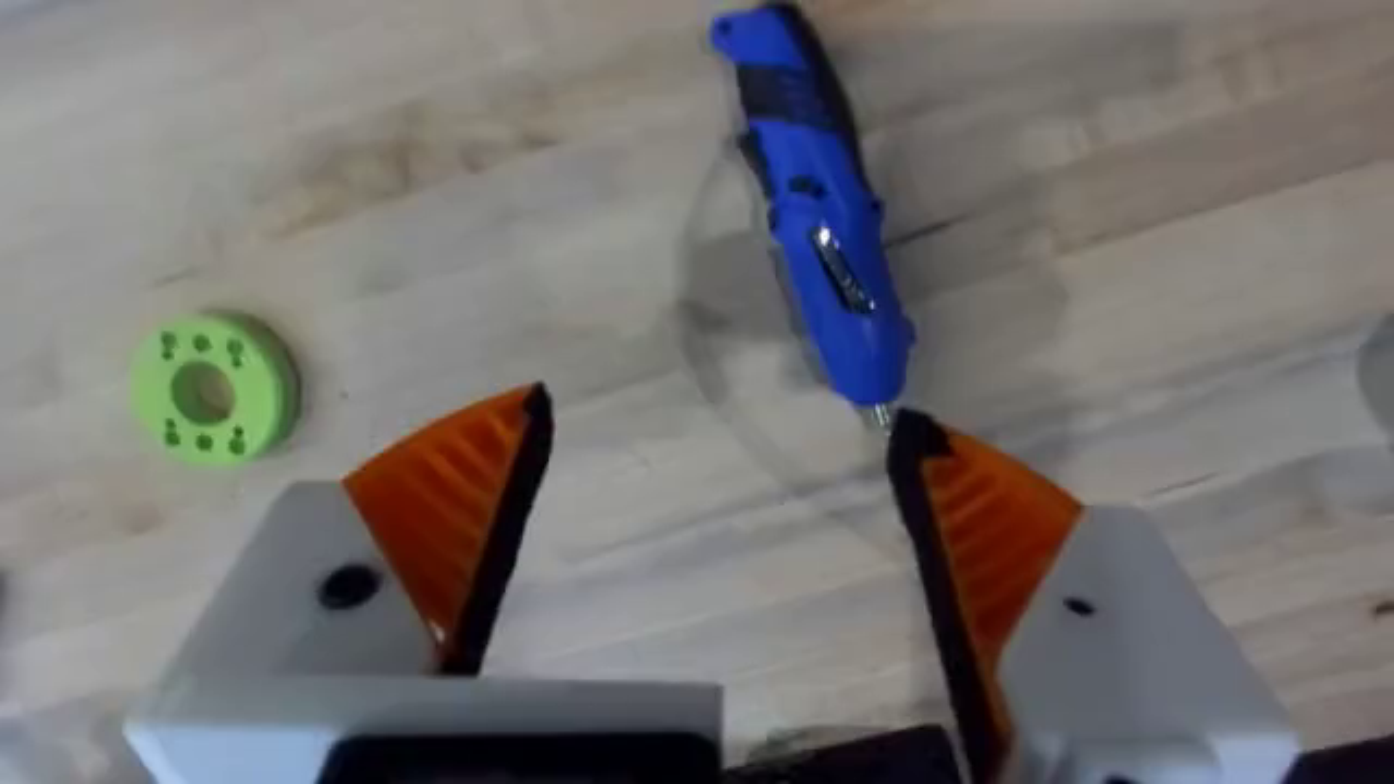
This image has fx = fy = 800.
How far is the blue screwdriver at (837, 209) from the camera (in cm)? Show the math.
Real size ≈ 5.2 cm
Edges: (771, 231), (877, 197)
Size in pixels = sqrt((877 - 771)^2 + (231 - 197)^2) = 111 px
Depth = focal length * real size / size in pixels = 800 * 5.2 / 111 = 37.5 cm
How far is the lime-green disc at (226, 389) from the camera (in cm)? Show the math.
Real size ≈ 9.1 cm
Edges: (131, 389), (297, 389)
Size in pixels = 297 - 131 = 166 px
Depth = focal length * real size / size in pixels = 800 * 9.1 / 166 = 43.9 cm
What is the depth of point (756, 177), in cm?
40.9
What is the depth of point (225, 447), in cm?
44.6
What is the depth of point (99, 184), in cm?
44.2
